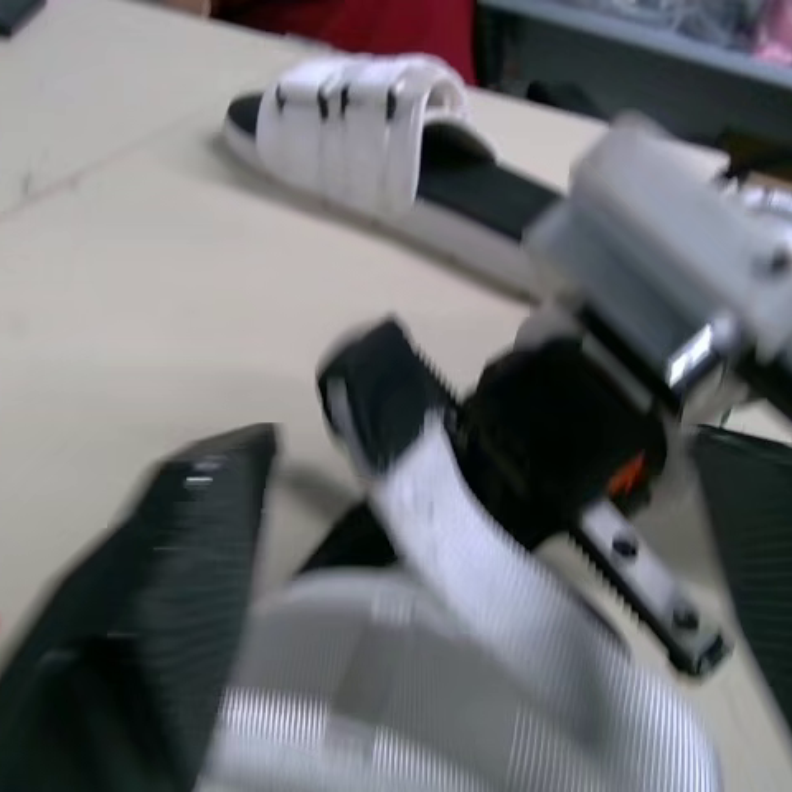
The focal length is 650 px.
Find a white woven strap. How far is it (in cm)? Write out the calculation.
Location: (342, 124)
Endpoints: (370, 56), (374, 214)
Size in the image = √((374 - 370)² + (214 - 56)²) = 158 px
Actual size ≈ 8.6 cm
Distance = focal length × actual size / size in the image = 650 × 8.6 / 158 = 35.4 cm
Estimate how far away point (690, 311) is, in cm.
11.2
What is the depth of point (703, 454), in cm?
10.3
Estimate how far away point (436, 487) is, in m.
0.101
